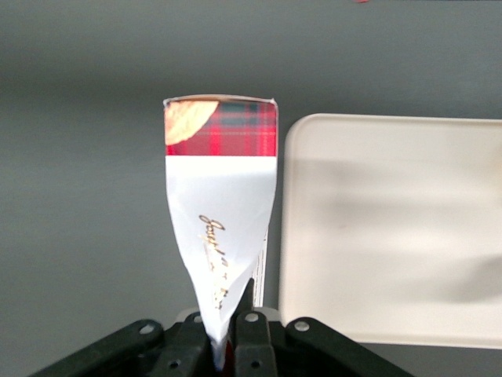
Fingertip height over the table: 8 inches
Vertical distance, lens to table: 14 inches
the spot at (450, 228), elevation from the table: 0 inches
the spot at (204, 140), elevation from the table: 10 inches
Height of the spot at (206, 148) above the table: 10 inches
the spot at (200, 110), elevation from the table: 10 inches
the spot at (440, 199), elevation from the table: 0 inches
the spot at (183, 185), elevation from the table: 10 inches
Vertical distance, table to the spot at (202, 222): 10 inches
